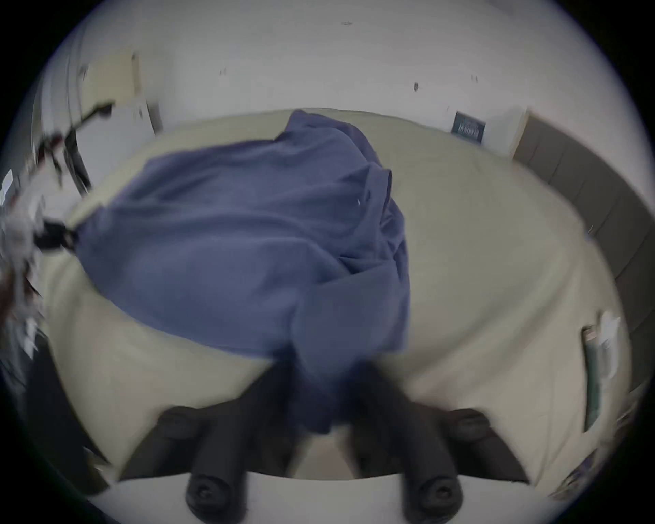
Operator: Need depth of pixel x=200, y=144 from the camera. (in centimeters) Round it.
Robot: 36cm
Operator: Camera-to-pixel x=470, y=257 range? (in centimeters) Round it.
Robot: 16cm
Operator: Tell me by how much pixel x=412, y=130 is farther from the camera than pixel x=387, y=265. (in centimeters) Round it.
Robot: 36cm
